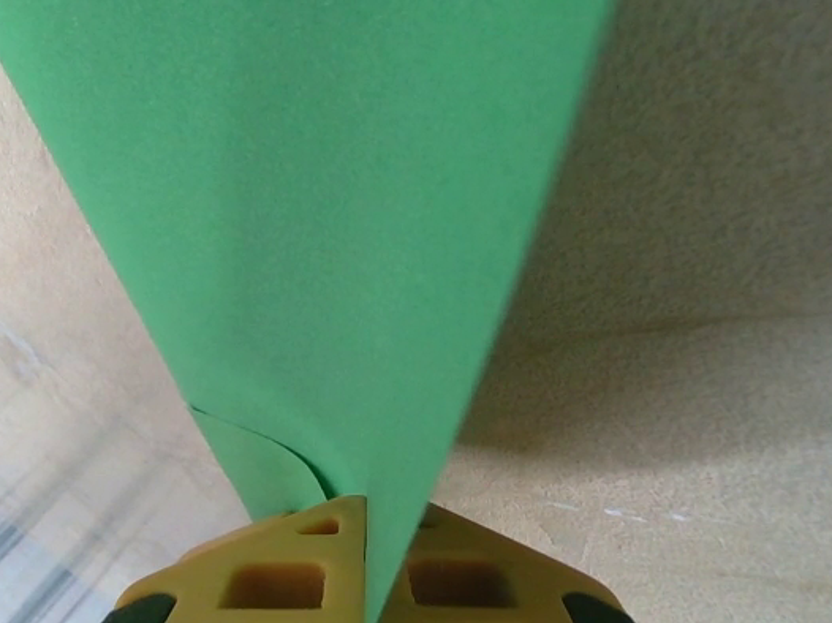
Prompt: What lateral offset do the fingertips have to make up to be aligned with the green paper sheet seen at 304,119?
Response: 0.8 centimetres left

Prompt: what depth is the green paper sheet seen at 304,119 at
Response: 7.0 centimetres

